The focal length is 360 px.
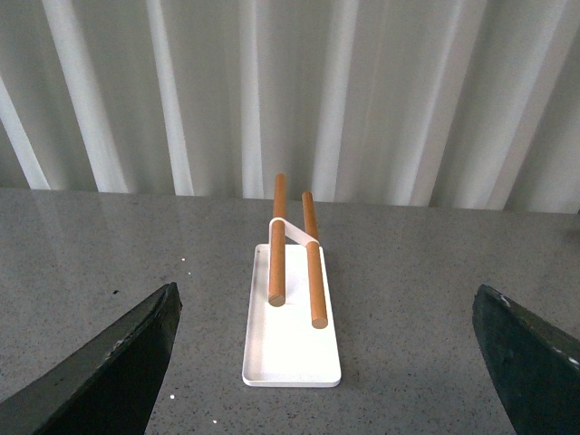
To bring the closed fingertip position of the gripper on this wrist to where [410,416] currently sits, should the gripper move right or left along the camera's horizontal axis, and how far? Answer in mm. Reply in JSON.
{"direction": "right", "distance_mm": 111}

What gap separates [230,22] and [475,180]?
534 mm

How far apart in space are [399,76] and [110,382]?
25.93 inches

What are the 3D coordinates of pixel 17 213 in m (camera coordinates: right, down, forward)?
(-0.500, -0.018, 0.658)

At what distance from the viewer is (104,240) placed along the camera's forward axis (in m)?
0.595

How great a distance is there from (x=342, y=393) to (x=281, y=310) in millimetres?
133

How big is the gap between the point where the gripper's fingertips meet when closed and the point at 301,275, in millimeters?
433

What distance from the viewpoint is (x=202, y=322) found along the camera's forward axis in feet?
1.482

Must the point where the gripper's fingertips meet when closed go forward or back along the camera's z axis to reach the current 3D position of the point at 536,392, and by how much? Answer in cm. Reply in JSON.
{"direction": "back", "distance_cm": 2.5}

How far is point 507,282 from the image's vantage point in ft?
1.786

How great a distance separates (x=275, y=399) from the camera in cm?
36.7

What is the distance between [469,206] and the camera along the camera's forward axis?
0.736 metres

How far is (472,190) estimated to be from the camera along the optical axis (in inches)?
28.32

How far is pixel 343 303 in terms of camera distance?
0.491 metres

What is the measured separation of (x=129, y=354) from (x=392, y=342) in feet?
1.354

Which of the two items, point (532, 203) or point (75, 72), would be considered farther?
point (532, 203)

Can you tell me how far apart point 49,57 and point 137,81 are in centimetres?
14.8

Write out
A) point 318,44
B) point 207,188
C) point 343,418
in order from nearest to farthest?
point 343,418, point 318,44, point 207,188

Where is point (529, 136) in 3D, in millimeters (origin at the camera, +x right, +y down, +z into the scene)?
(428, -155, 640)

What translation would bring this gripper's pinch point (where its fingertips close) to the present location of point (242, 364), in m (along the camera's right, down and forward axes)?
(-0.062, 0.136, 0.300)

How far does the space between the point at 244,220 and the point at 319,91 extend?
0.871ft

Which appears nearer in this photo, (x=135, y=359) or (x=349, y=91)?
(x=135, y=359)

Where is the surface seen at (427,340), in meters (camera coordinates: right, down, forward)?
(0.169, 0.144, 0.442)

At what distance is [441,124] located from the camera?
0.635 metres

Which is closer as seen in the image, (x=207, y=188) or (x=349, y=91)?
(x=349, y=91)

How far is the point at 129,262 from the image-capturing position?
54.8 cm

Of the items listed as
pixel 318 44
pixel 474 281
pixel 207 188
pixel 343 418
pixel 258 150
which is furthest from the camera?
pixel 207 188
